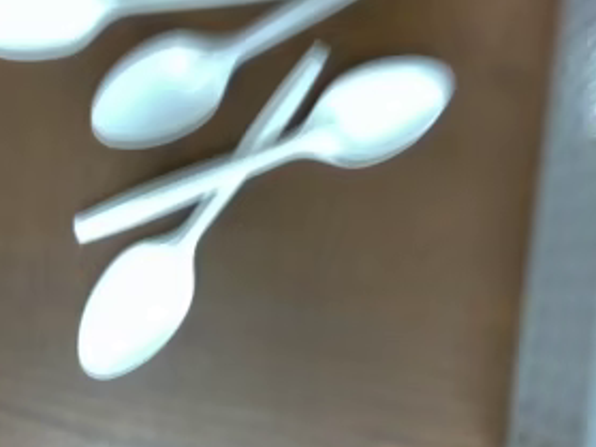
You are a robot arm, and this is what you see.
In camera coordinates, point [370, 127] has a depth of 0.308 meters.
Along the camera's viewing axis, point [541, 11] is 0.331 meters out.
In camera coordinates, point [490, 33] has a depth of 0.326 meters.
